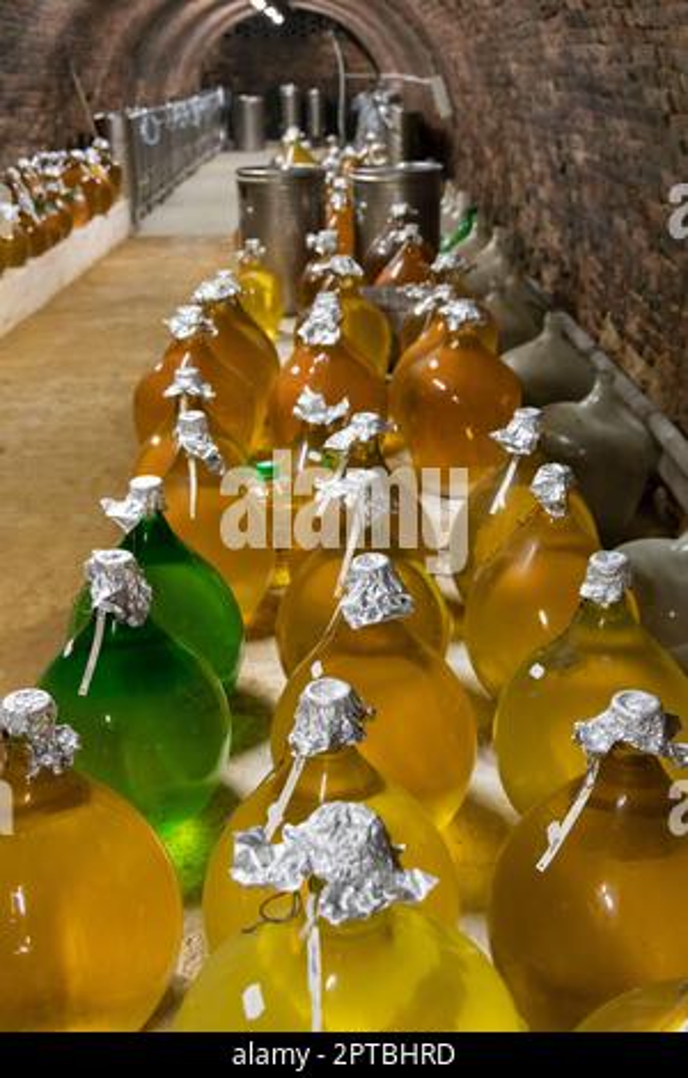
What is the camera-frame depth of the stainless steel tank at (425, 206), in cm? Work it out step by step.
Opposite edges: (365, 167), (364, 262)
Physical size parallel to the image plane ~ 31.8 cm
Apparent size = sqrt((365 - 364)**2 + (262 - 167)**2) = 95 px
Focal length ~ 1290 px
Distance from the camera = focal length * physical size / apparent size = 1290 * 31.8 / 95 = 431.8 cm
